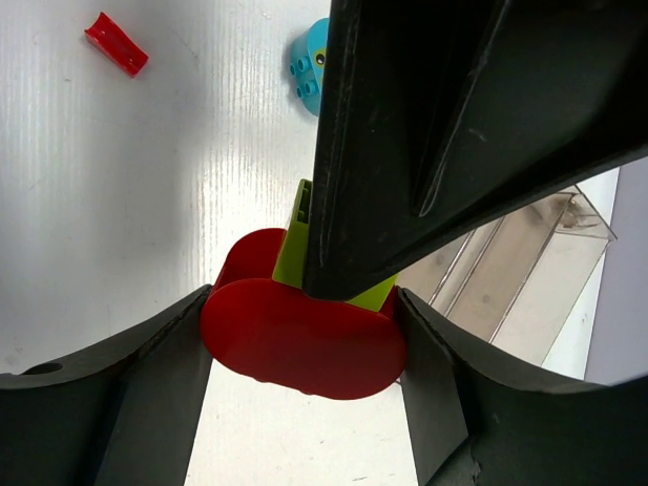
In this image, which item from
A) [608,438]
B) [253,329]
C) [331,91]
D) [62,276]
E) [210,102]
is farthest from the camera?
[210,102]

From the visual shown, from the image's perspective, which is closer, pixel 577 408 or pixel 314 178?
pixel 577 408

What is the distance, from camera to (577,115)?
0.246 feet

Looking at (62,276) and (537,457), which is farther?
(62,276)

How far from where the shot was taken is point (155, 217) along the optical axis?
0.281m

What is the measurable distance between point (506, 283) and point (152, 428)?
0.405 meters

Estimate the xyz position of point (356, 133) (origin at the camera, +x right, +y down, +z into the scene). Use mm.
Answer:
(6, -21, 79)

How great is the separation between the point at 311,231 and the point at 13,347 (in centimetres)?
26.1

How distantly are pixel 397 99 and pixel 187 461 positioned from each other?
11.0 centimetres

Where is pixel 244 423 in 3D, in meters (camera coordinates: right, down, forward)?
(-0.065, 0.147, 0.331)

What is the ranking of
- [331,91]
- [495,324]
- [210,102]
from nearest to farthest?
[331,91]
[210,102]
[495,324]

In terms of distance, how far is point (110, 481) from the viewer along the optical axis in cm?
7.6

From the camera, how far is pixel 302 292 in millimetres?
112

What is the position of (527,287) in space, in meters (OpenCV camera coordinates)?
(0.220, 0.048, 0.442)

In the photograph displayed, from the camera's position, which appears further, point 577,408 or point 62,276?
point 62,276

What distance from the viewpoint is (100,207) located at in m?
0.265

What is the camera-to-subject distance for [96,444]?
68mm

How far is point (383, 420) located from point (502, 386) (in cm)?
36.4

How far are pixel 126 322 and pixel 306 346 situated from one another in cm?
20.7

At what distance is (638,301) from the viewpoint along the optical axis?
474mm

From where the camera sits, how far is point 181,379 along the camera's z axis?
0.109 metres

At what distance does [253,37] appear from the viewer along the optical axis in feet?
0.955

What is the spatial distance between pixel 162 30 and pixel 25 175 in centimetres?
12.4
